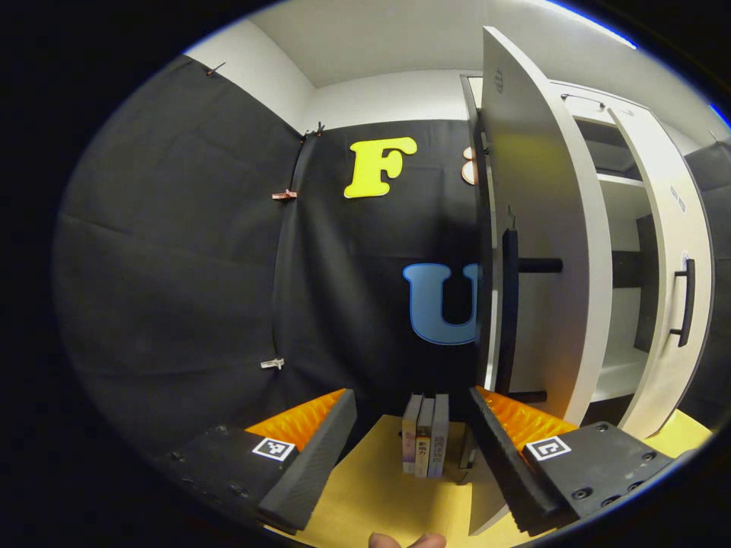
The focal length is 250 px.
From the viewpoint of this photo, point column 223, row 320 is 66.8 cm away.
From the viewpoint, point column 236, row 380 is farther than point column 301, row 422 by approximately 56.5 cm.
A string stretched from point column 229, row 369 to point column 404, row 313 would measure 64.9 cm.
Seen from the camera, point column 404, row 313 lies at a depth of 83.2 cm.
Measured in 3D, the distance from point column 236, row 380 to point column 223, row 320 is 22.9 cm.
Along the camera's viewing axis, point column 229, row 369 is 65.2 cm out.
